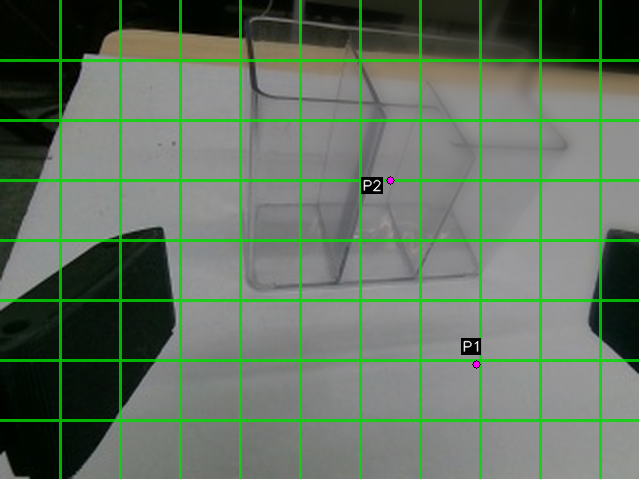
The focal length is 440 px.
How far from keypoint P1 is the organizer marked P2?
98 millimeters
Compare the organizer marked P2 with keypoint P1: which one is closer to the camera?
the organizer marked P2
